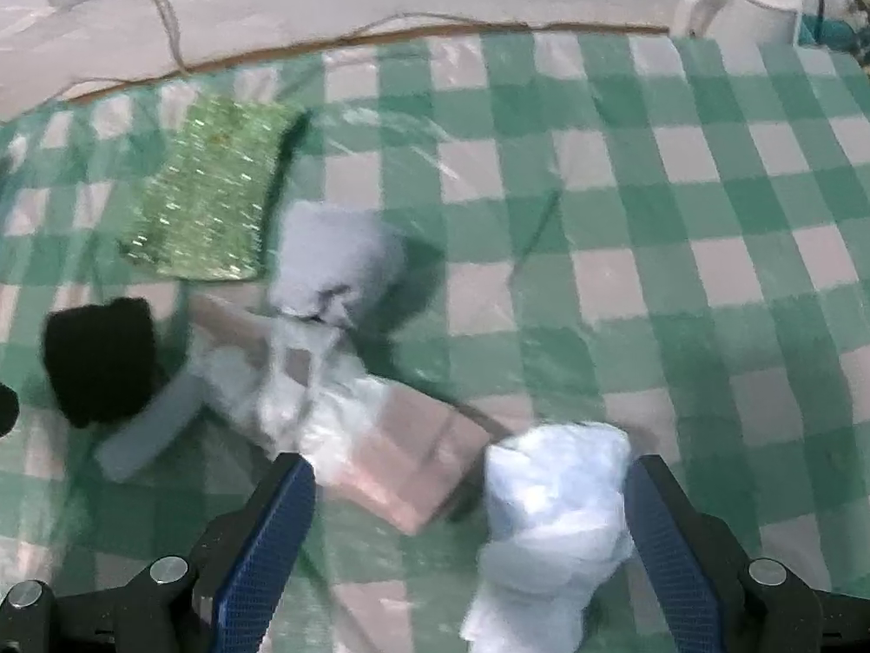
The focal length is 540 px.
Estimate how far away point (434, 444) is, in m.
0.186
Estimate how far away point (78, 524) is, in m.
0.189
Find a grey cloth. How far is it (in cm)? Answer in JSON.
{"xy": [333, 261], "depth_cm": 19.7}
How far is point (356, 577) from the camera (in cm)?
18.8
